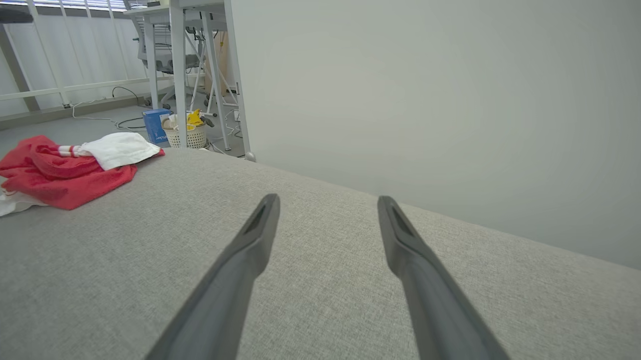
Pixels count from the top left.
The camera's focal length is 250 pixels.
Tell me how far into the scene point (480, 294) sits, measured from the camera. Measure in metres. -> 0.195 m.
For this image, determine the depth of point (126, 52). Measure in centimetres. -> 248.6 cm.
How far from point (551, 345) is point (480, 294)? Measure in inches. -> 2.0 in.
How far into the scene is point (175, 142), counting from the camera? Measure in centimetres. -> 140.9 cm.
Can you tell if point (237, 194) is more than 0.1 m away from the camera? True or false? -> True.
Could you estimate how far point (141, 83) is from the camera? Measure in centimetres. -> 268.3 cm.
